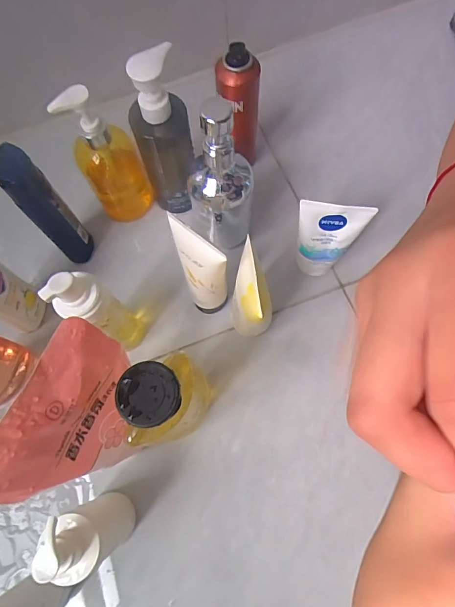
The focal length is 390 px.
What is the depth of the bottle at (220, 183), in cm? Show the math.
Edges: (230, 103), (201, 236)
Real size ≈ 14.5 cm
Size in the image = √((230 − 201)² + (236 − 103)²) = 136 px
Depth = focal length × real size ÷ size in the image = 390 × 14.5 ÷ 136 = 41.6 cm
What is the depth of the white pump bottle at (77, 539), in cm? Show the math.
Edges: (34, 581), (125, 495)
Real size ≈ 11.4 cm
Size in the image = √((125 − 34)² + (581 − 495)²) = 125 px
Depth = focal length × real size ÷ size in the image = 390 × 11.4 ÷ 125 = 35.6 cm
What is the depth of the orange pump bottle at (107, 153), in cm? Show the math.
Edges: (66, 88), (144, 215)
Real size ≈ 17.5 cm
Size in the image = √((144 − 66)² + (215 − 88)²) = 149 px
Depth = focal length × real size ÷ size in the image = 390 × 17.5 ÷ 149 = 45.8 cm
